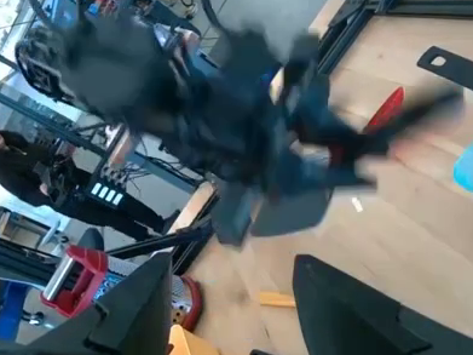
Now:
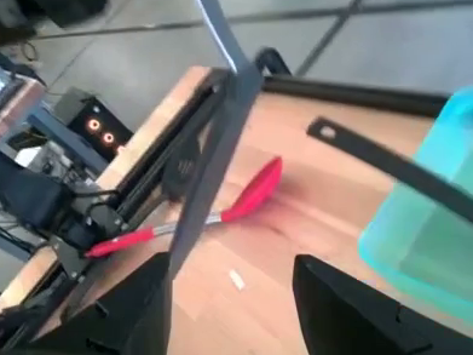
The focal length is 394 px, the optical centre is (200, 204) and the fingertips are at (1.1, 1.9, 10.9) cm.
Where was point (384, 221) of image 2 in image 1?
out of view
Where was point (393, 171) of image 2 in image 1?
out of view
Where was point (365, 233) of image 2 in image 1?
[461, 158]
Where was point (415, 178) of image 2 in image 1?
out of view
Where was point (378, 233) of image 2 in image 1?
out of view
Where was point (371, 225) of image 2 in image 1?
[472, 150]
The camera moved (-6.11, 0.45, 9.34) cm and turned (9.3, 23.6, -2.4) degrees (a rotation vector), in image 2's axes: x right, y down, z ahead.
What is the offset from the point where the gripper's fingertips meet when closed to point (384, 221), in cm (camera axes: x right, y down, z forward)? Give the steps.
Match in image 1: out of view, so can't triangulate
Depth by eye ≈ 32.9 cm
Right of the camera = (x − centre x) × depth / focal length = (384 − 200) × 32.9 / 394 = 15.4 cm
Down from the camera = (y − centre y) × depth / focal length = (221 − 204) × 32.9 / 394 = 1.4 cm
From the fingertips = (right, down, depth) − fingertips = (15.4, 1.4, 32.9) − (1.1, 1.9, 10.9) = (14.3, -0.5, 22.0) cm
Would the fingertips close on that exact spot? no
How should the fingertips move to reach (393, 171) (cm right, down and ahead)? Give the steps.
Match in image 1: out of view, so can't triangulate
Depth by eye ≈ 32.7 cm
Right of the camera ≈ 16.2 cm
Down from the camera ≈ -2.8 cm
From the fingertips = (right, down, depth) − fingertips = (16.2, -2.8, 32.7) − (1.1, 1.9, 10.9) = (15.1, -4.7, 21.8) cm
Would the fingertips close on that exact spot? no
